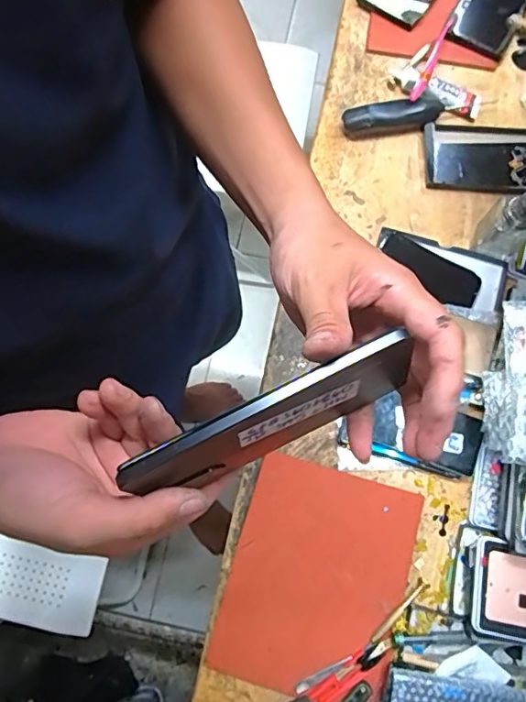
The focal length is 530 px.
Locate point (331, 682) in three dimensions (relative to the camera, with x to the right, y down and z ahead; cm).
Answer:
(7.6, 37.1, 59.7)

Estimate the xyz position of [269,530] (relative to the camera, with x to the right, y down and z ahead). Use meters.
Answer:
(0.008, 0.217, 0.646)

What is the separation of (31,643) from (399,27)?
4.290 feet

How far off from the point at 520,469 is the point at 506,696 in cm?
23.7

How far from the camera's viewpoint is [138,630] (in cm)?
113.2

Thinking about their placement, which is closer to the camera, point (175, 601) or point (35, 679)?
point (35, 679)

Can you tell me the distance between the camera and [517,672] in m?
0.601

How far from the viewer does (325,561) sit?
63.7cm

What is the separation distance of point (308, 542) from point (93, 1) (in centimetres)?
57.3

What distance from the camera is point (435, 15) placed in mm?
798

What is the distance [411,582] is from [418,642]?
0.063m

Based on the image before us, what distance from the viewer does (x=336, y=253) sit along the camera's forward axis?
29.0 cm

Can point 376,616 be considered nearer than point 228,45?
No

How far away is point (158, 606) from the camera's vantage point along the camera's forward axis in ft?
4.076

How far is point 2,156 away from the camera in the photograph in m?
0.241

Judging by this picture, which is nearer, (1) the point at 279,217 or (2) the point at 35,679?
(1) the point at 279,217

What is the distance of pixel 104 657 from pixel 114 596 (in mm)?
176

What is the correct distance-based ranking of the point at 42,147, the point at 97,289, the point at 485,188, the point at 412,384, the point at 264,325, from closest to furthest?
the point at 42,147, the point at 412,384, the point at 97,289, the point at 485,188, the point at 264,325

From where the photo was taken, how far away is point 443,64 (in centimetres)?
82.5

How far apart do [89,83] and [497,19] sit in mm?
780

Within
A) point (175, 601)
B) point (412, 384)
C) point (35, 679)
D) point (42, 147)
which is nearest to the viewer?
point (42, 147)

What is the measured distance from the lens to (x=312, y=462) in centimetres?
66.9

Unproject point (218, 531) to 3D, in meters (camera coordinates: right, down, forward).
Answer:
(-0.107, 0.437, 1.287)
